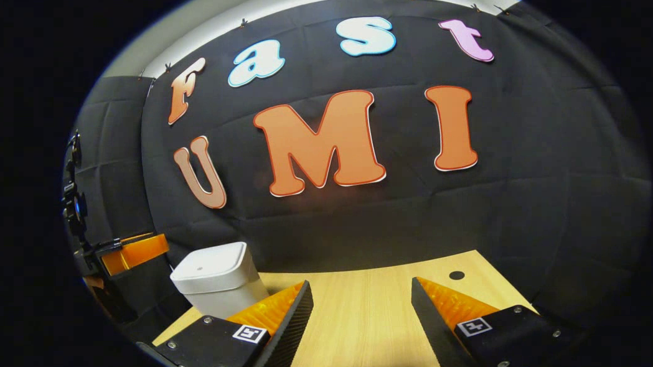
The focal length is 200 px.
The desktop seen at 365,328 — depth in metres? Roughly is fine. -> Looking through the camera, the desktop seen at 365,328 is about 0.31m away.
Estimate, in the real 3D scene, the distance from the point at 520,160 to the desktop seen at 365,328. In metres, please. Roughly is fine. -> The direct distance between the point at 520,160 and the desktop seen at 365,328 works out to 0.63m.
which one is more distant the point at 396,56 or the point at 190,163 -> Between the point at 396,56 and the point at 190,163, the object deeper in the scene is the point at 190,163.
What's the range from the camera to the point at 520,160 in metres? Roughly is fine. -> From the lens, the point at 520,160 is about 0.36m away.
